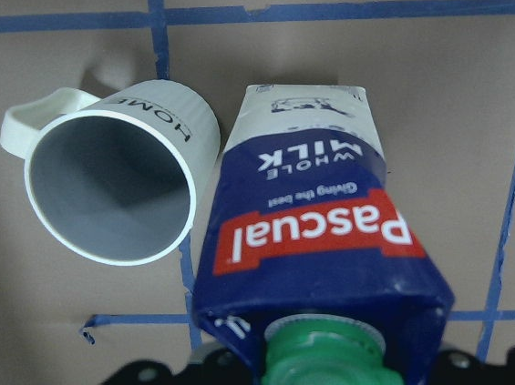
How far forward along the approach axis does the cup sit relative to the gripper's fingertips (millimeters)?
131 mm
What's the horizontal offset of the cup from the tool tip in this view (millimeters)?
left: 117 mm
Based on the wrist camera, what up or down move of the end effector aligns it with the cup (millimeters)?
up: 43 mm
